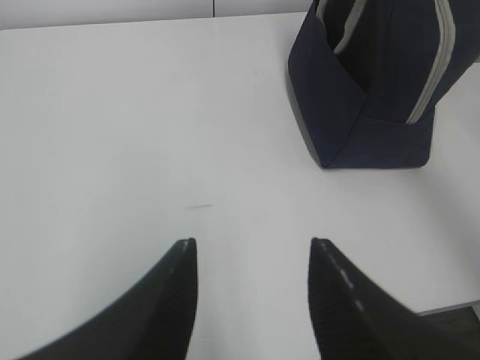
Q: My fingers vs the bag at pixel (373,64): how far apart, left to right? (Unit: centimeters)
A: Close to 12.4 centimeters right.
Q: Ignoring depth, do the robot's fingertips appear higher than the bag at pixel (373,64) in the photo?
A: No.
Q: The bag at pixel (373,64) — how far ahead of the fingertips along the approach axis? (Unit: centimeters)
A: Roughly 27.0 centimeters ahead of the tips.
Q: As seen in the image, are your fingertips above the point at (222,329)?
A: Yes.
